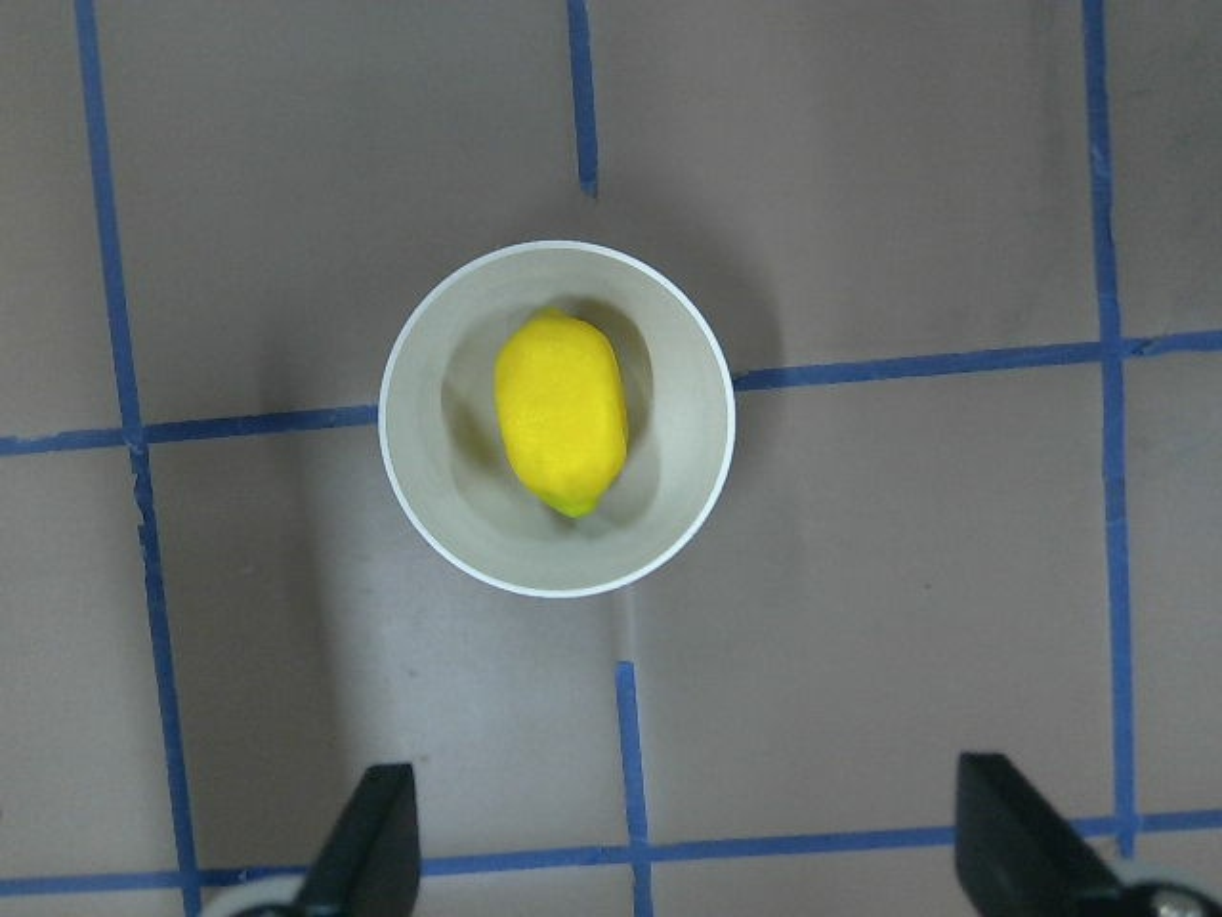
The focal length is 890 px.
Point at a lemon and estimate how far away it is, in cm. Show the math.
Pixel: (562, 411)
Opposite edges: (541, 309), (582, 515)
Apparent span = √((582 − 541)² + (515 − 309)²) = 210 px
Real span ≈ 9.7 cm
Distance from the camera = focal length × real span ÷ apparent span = 890 × 9.7 ÷ 210 = 41.1 cm
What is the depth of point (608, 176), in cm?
43.6
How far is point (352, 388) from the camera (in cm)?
45.1
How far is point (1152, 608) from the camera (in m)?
0.44
